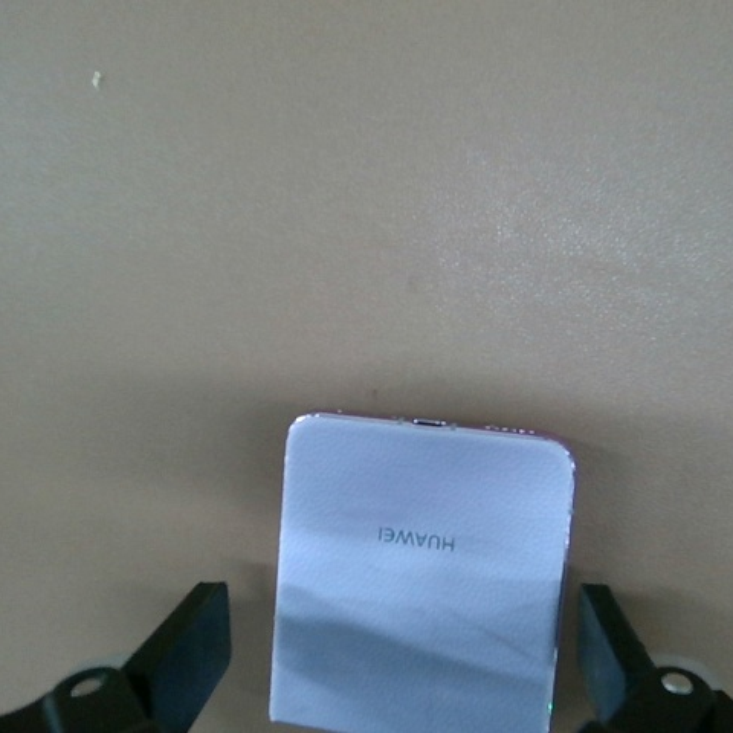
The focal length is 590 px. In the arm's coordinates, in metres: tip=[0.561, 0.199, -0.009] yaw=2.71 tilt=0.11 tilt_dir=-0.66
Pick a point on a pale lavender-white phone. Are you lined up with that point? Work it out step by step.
Pale lavender-white phone: pixel (422, 564)
Going straight down, the gripper lands at: (404, 596)
Offset right in the image: about 0.008 m
Offset up in the image: about 0.015 m
Image right, in the arm's axes = (cos(yaw), sin(yaw)) = (cos(2.71), sin(2.71)) = (-0.908, 0.418)
Image up, in the arm's axes = (-sin(yaw), cos(yaw)) = (-0.418, -0.908)
Move = offset right * image right + offset up * image up = 0.008 * (-0.908, 0.418) + 0.015 * (-0.418, -0.908) = (-0.014, -0.010) m
Goal = tip + move = (0.561, 0.199) + (-0.014, -0.010) = (0.547, 0.189) m
Distance to move = sqrt((-0.014)^2 + (-0.010)^2) = 0.017 m
Lined up (within 0.02 m)? 0.017 < 0.02, so yes
